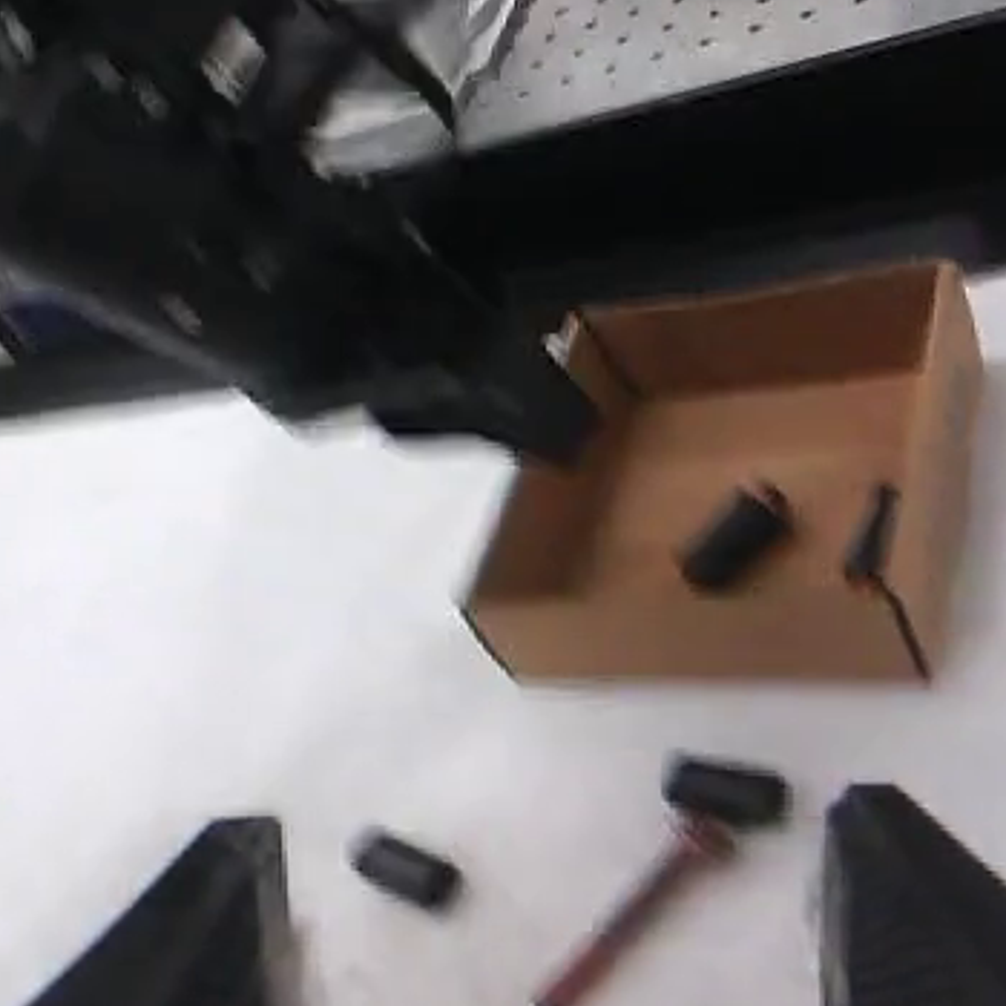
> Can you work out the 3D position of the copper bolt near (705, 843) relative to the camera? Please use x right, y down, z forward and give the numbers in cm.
[5.1, 10.6, 41.2]
